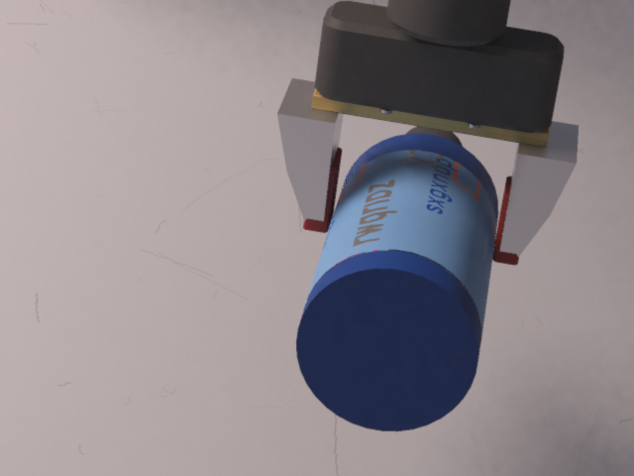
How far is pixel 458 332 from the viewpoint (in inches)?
29.19

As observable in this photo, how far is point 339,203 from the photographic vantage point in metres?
0.83

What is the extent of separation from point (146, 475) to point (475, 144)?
322mm

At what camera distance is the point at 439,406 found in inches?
29.72

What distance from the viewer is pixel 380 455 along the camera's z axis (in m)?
0.91

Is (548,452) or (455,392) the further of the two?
(548,452)

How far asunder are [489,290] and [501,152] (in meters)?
0.11

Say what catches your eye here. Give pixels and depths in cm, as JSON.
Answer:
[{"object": "bottle", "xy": [401, 285], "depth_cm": 73.7}]

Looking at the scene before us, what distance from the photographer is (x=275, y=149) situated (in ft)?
3.42

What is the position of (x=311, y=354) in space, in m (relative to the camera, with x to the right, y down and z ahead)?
(-0.002, 0.042, 0.753)

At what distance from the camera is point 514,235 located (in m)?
0.81

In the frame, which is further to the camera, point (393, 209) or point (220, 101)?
point (220, 101)

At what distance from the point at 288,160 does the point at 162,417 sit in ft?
0.47

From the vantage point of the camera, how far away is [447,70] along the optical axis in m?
0.78

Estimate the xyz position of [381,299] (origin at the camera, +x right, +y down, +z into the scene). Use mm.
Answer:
(23, 22, 740)

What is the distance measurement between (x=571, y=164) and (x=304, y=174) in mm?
103

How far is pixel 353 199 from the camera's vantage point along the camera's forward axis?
80.9 cm
